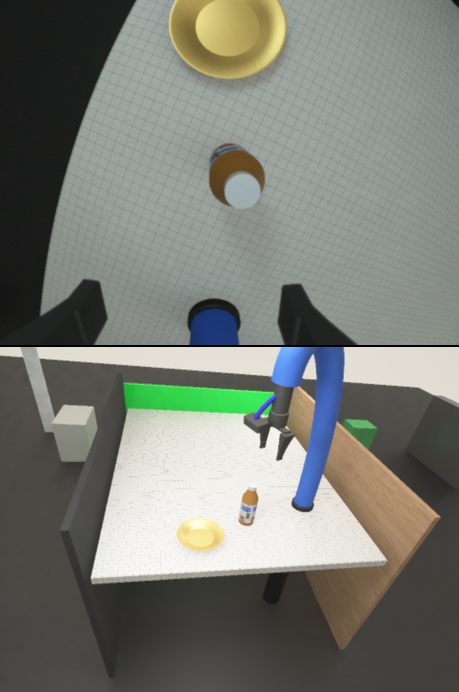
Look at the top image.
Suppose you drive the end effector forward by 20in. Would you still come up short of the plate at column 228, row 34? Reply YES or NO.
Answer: NO
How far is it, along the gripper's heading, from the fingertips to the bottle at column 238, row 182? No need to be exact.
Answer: Approximately 5in
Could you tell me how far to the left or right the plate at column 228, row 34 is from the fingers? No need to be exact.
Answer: Right: 1in
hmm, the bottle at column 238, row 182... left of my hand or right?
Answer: Right
